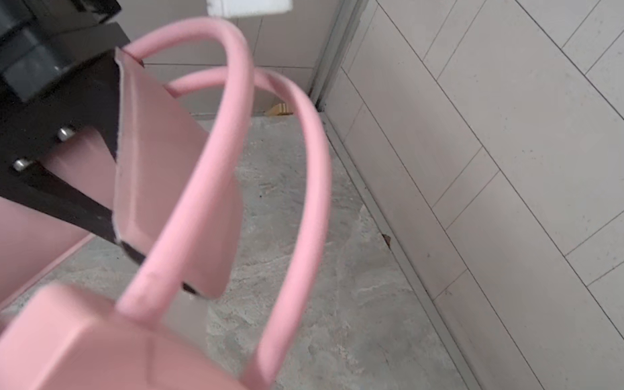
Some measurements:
Input: distance from camera to the spot at pixel x=514, y=272 (centimetres)? Digits only.
Output: 55
Input: Where along the depth axis is the spot at pixel x=117, y=94, counting from the camera (centimetres)? Digits only.
Output: 16
Input: what's the real distance the spot at pixel x=514, y=272 to the spot at pixel x=89, y=301
[centimetres] Digits only.
Output: 57
Input: Which is further into the scene, the spot at pixel x=75, y=107 or the spot at pixel x=89, y=301?
Output: spot at pixel x=75, y=107
Input: From the camera, how far is the spot at pixel x=33, y=276 (centimetres)? Digits only.
Output: 19
Input: Find the distance between the spot at pixel x=385, y=250 and the spot at pixel x=33, y=276. [centimetres] Digits only.
Output: 53
Input: What is the direct line distance between the spot at pixel x=125, y=70 and the spot at pixel x=75, y=107 (centimetres)? Digits only.
Output: 3
